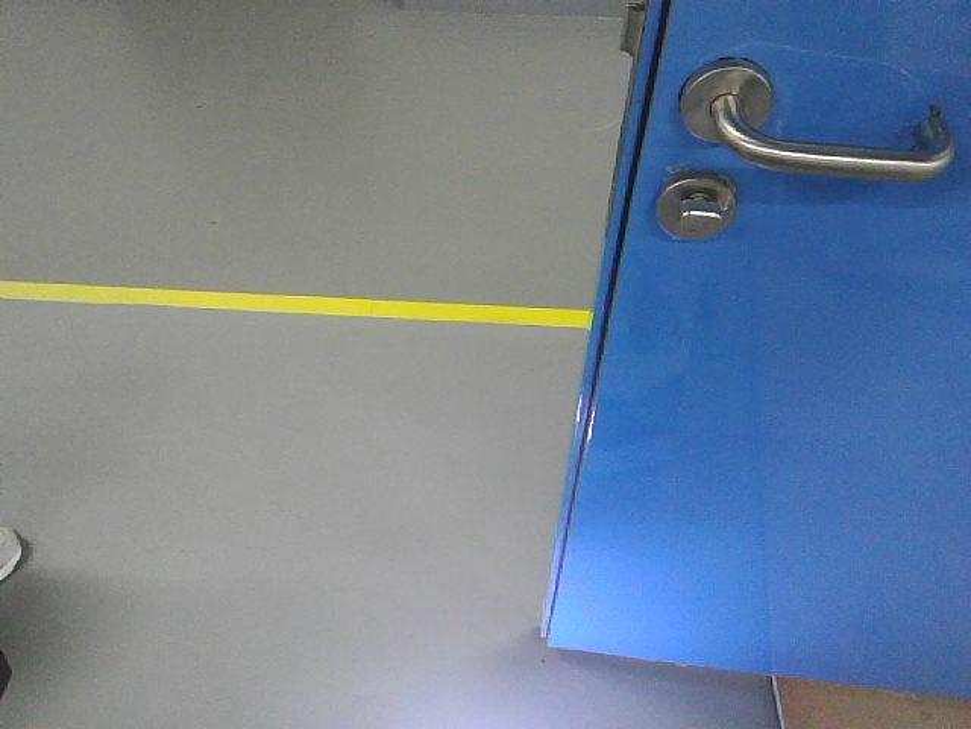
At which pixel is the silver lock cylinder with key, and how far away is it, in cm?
(707, 201), 50.5 cm
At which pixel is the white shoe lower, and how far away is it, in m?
(11, 547), 1.311 m
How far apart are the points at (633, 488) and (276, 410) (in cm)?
96.9
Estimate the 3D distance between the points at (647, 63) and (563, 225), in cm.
150.7
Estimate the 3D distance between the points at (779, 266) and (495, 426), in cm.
102.4
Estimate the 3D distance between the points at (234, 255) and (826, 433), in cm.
160.5
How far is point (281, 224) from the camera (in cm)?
195.8
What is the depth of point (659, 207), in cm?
52.8
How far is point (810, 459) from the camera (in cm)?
74.4
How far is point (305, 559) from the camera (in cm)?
136.2
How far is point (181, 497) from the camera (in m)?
1.47
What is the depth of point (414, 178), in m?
2.08
